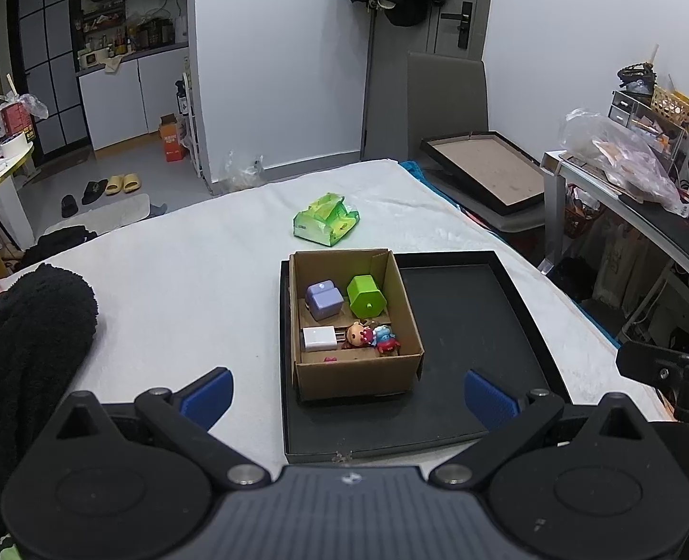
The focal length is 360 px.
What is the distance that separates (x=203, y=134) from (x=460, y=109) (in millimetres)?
1173

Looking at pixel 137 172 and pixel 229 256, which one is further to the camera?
pixel 137 172

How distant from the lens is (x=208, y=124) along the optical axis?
1.468 meters

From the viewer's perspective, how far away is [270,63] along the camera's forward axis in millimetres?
1419

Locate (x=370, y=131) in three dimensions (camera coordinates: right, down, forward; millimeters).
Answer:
(147, -840, 1877)

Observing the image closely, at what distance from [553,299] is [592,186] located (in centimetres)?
23.3

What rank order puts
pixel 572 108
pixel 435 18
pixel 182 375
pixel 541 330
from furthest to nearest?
pixel 435 18
pixel 572 108
pixel 541 330
pixel 182 375

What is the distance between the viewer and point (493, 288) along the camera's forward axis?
0.612 m

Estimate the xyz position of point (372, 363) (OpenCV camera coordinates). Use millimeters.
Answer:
(31, 93, 385)

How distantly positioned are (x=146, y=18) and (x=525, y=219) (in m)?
3.008

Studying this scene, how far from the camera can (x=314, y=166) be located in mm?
1912

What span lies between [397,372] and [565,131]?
52.6cm

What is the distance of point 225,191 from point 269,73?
24.65 inches

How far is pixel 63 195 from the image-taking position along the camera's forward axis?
1.746 meters

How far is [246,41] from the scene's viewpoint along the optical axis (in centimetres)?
129.2

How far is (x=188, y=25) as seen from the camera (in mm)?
1211

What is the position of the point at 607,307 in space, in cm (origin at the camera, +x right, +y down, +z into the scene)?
(74.3, 7.4, 79.9)

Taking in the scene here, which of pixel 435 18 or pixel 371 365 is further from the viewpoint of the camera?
pixel 435 18

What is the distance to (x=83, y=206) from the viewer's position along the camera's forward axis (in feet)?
5.318

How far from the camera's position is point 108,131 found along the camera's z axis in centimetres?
207.8

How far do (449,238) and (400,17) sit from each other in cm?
114.7

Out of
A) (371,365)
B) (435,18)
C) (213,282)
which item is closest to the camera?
(371,365)

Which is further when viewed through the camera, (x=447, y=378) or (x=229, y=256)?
(x=229, y=256)
